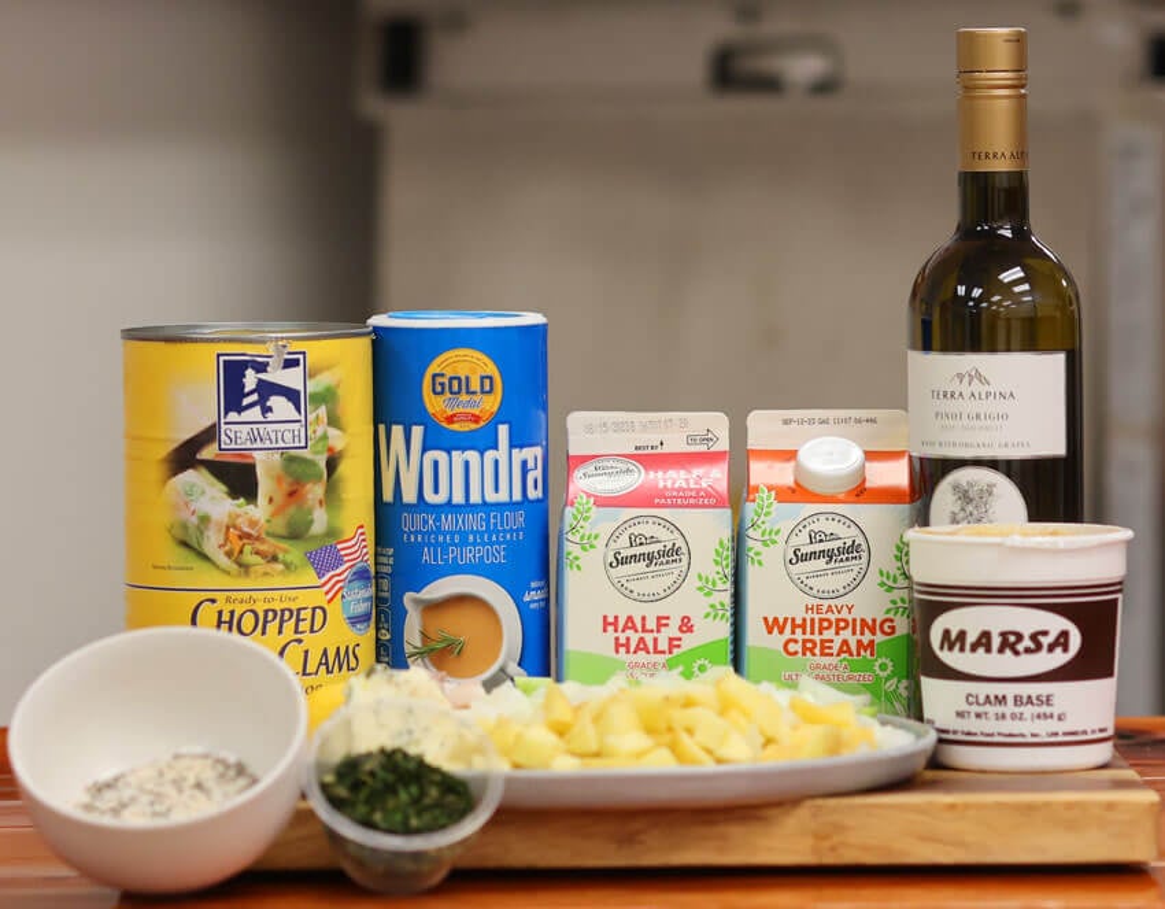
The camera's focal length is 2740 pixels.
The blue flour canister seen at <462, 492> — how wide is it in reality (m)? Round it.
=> I'd say 0.07 meters.
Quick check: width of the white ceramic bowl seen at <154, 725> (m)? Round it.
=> 0.11 meters or so.
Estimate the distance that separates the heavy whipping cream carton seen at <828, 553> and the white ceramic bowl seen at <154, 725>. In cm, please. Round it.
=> approx 31 centimeters
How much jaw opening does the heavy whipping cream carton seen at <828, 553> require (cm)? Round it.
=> Close to 7 centimeters.
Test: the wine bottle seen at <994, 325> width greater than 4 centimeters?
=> yes
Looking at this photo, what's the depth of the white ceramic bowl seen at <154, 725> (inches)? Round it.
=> It's roughly 43 inches from the lens.
